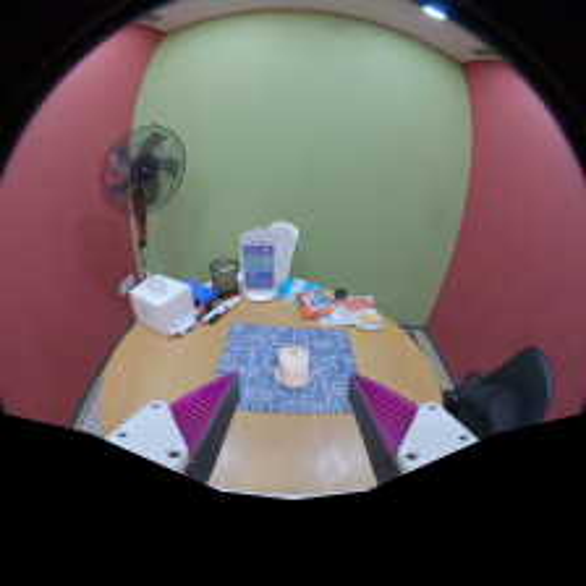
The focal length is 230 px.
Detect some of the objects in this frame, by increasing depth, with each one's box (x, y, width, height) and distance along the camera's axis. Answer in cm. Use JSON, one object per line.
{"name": "beige computer mouse", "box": [275, 345, 36, 42], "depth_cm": 42.6}
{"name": "white tissue box", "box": [128, 275, 68, 60], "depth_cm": 46.9}
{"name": "blue patterned mouse pad", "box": [217, 324, 141, 89], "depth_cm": 50.5}
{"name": "white sign stand", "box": [241, 228, 36, 73], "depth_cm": 62.2}
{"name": "marker pen", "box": [204, 296, 37, 28], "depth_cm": 62.9}
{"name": "black mesh pen holder", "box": [209, 259, 29, 39], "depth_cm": 63.2}
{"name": "snack packet", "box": [353, 309, 32, 21], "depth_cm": 64.8}
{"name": "snack packet", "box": [319, 303, 34, 24], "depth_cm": 65.1}
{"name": "snack packet", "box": [296, 290, 36, 29], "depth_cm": 65.7}
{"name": "snack packet", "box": [337, 296, 37, 15], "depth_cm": 70.7}
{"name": "black standing fan", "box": [99, 126, 87, 151], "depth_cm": 71.7}

